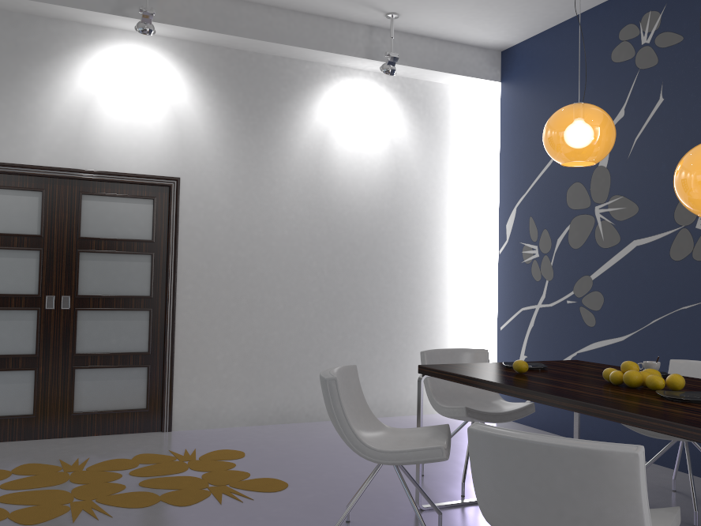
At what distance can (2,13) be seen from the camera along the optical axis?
5230 mm

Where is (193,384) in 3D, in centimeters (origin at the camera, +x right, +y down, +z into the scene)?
(-128, 99, 576)

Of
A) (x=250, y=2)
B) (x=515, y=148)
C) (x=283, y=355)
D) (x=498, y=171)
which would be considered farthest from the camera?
(x=498, y=171)

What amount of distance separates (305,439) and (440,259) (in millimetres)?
2254

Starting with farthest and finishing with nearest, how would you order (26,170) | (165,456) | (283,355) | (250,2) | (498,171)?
(498,171)
(283,355)
(250,2)
(26,170)
(165,456)

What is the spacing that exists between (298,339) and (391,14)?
288 centimetres

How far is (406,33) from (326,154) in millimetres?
1312

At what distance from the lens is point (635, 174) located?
5.17m

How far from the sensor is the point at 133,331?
561 cm

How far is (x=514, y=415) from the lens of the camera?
13.7ft

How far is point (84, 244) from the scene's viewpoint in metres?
5.46

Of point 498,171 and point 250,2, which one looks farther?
point 498,171

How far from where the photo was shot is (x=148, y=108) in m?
5.65

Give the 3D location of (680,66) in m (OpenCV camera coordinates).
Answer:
(2.29, -1.37, 4.83)

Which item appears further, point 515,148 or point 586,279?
point 515,148

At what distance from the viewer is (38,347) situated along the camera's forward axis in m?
5.30

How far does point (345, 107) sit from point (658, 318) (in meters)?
3.21

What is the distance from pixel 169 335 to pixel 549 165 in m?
3.51

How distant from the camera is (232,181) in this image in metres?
5.93

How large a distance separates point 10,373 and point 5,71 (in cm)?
224

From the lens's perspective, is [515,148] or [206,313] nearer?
[206,313]

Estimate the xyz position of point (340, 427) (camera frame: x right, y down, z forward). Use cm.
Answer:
(-4, 74, 314)

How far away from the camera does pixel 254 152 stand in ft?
19.7
